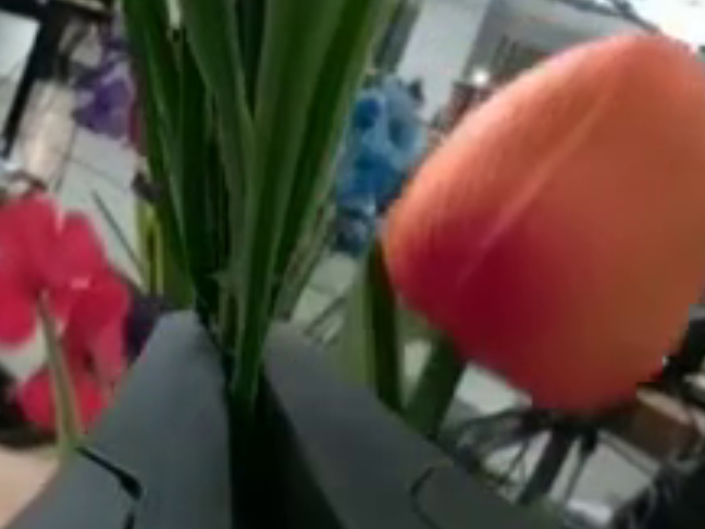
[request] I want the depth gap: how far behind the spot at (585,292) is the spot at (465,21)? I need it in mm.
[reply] 5096
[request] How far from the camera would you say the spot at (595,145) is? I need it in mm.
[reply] 125
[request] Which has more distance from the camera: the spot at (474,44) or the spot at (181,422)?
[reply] spot at (474,44)
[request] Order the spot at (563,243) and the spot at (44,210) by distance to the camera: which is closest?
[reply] spot at (563,243)
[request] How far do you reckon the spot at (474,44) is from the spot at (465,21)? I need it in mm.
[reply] 120
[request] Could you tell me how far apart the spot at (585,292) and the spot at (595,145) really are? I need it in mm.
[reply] 17
